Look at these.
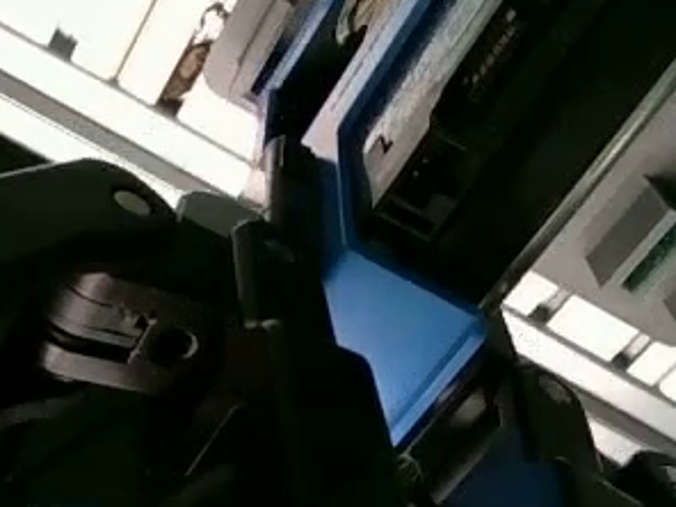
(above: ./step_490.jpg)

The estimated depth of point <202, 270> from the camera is 11.4 cm.
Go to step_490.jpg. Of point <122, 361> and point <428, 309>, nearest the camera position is point <122, 361>.
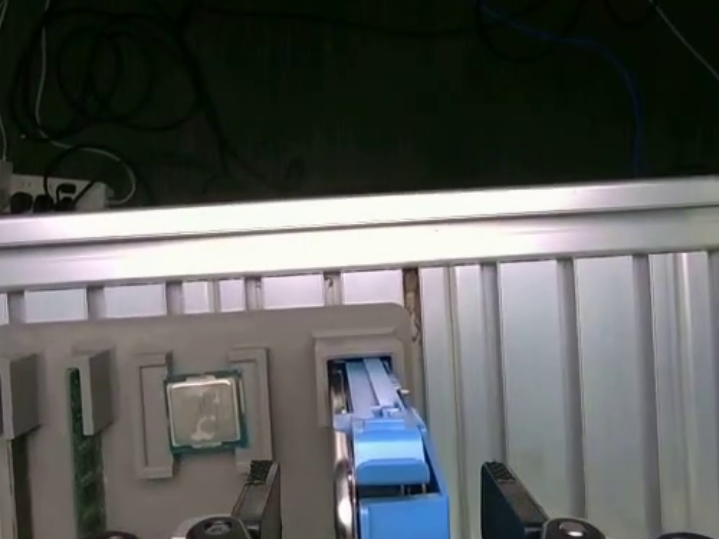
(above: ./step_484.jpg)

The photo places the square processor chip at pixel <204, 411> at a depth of 26.6 cm.
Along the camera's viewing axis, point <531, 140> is 113.0 cm out.
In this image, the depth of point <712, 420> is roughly 30.0 cm.
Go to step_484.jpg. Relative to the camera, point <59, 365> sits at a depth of 27.0 cm.
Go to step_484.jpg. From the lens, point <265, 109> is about 110.3 cm away.
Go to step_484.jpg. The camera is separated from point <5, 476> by 26.7 cm.
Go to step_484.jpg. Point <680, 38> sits 113.8 cm from the camera.
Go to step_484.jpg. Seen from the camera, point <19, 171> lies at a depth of 108.9 cm.
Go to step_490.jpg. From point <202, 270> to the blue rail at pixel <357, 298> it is 2.7 cm.
